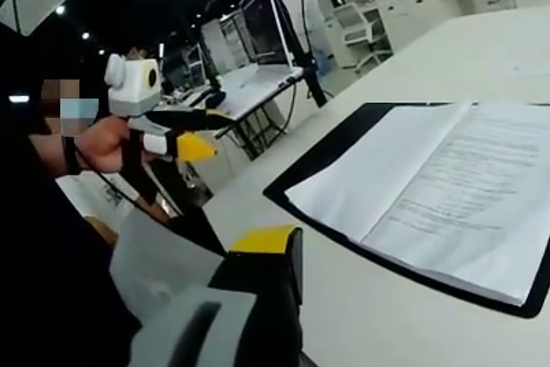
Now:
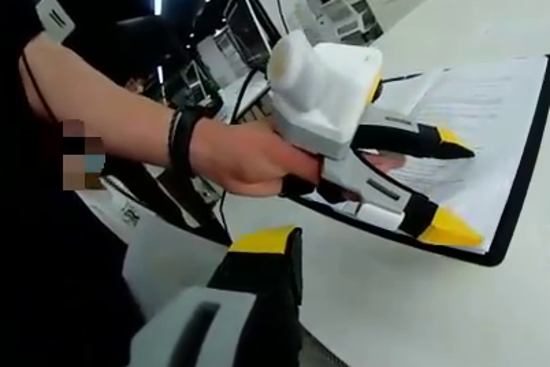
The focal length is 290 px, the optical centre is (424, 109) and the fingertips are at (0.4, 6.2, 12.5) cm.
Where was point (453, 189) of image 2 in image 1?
[488, 235]
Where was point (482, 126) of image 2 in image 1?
[519, 173]
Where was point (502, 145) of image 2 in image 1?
[539, 195]
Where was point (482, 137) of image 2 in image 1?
[519, 184]
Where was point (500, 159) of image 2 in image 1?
[537, 209]
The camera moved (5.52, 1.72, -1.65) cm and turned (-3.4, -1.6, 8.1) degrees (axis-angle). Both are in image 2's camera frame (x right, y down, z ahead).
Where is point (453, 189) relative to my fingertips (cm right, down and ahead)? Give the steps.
Same point in image 1: (488, 235)
Lens distortion: too large to triangulate
Depth by eye ≈ 27.2 cm
Right of the camera ≈ 2.9 cm
Down from the camera ≈ 7.7 cm
Offset = (right, down, depth) - fingertips = (2.9, 7.7, 27.2) - (0.4, 6.2, 12.5) = (2.5, 1.5, 14.7) cm
Between the fingers? no
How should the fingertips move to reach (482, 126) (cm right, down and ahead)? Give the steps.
Same point in image 1: (519, 173)
Lens distortion: too large to triangulate
Depth by eye ≈ 33.4 cm
Right of the camera = (x - centre x) · depth / focal length = (482 - 424) · 33.4 / 290 = 6.7 cm
Down from the camera = (y - centre y) · depth / focal length = (126 - 109) · 33.4 / 290 = 2.0 cm
Offset = (right, down, depth) - fingertips = (6.7, 2.0, 33.4) - (0.4, 6.2, 12.5) = (6.3, -4.2, 20.9) cm
Between the fingers? no
